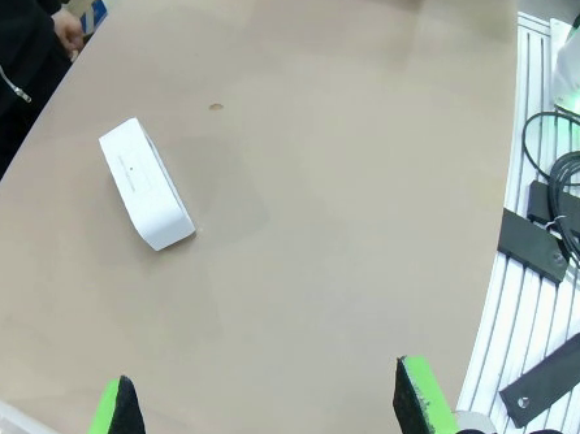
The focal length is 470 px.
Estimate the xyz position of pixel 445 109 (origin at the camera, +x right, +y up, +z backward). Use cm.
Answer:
(19.2, 13.2, -54.9)

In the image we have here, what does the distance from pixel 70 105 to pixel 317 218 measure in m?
0.366

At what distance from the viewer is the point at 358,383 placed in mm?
431

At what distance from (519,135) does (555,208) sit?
0.144 meters

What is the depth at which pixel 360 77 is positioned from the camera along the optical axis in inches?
22.48

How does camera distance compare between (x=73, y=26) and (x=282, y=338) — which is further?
(x=73, y=26)

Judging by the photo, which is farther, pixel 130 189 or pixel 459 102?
pixel 459 102

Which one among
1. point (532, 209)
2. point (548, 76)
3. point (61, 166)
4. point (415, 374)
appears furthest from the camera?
point (548, 76)

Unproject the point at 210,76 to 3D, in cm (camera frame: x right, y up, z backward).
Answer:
(-10.0, 18.2, -58.1)

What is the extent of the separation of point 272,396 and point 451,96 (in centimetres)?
41.1

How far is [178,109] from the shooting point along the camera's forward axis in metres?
0.562

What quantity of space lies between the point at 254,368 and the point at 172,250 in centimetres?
15.3

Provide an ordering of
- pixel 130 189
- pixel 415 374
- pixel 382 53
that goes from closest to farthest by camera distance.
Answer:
pixel 415 374 < pixel 130 189 < pixel 382 53

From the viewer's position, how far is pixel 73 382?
1.427ft

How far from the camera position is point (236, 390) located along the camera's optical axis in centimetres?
43.1

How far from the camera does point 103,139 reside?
468 millimetres

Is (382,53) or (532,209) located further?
(532,209)

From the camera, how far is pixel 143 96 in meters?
0.573

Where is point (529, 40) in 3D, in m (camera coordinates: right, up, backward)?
(0.475, 0.347, -0.800)

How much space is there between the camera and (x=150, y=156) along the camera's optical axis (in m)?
0.455

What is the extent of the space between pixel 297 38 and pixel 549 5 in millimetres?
1944

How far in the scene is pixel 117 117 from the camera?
22.16 inches

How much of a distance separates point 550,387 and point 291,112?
490 mm
